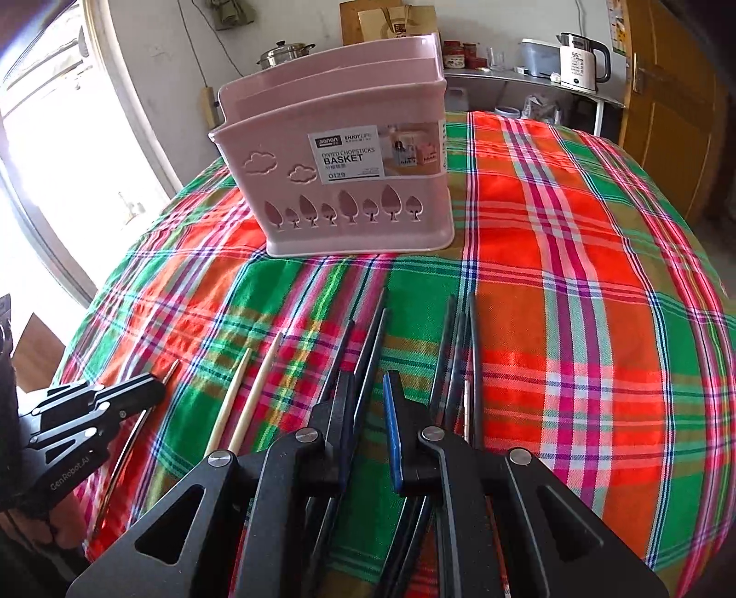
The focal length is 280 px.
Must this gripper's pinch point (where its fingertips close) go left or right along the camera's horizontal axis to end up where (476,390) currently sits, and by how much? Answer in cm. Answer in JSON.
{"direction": "right", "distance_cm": 5.0}

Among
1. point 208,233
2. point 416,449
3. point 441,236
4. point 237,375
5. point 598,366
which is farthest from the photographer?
point 208,233

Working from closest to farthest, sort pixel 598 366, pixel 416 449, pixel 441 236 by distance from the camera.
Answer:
pixel 416 449 → pixel 598 366 → pixel 441 236

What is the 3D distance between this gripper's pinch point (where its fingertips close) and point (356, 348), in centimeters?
2.6

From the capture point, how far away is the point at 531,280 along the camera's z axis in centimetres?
15.0

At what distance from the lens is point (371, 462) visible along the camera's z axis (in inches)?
4.44

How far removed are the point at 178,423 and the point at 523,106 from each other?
158.5cm

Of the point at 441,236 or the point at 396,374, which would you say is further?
the point at 441,236

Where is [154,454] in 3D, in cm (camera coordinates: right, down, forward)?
(-13.7, 9.5, 12.7)

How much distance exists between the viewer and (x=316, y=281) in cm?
18.6

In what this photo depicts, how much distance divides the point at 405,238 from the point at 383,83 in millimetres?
106

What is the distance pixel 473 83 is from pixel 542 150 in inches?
45.51

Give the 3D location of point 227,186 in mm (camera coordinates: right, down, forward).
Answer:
(-194, -171, 338)

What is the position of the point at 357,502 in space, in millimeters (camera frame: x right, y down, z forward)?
(-4, 84, 102)

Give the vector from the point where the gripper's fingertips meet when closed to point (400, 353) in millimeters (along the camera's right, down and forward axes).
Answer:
(17, -14, 14)

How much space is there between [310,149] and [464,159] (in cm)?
19.4

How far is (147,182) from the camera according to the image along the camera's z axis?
0.998 m

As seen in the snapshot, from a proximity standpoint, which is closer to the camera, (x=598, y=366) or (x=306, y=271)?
(x=598, y=366)

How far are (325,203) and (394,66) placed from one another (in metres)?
0.103

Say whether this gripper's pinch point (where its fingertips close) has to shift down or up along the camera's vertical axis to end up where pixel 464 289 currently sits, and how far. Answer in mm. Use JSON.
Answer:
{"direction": "up", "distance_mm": 48}

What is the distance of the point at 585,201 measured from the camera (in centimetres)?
18.9

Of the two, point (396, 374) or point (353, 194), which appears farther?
point (353, 194)

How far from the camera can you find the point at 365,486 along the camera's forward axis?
10.7cm

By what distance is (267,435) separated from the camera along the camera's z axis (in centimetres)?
12.8

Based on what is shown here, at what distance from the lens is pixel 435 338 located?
0.144m

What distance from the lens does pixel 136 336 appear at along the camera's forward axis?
19.4cm

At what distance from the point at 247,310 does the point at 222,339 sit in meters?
0.027
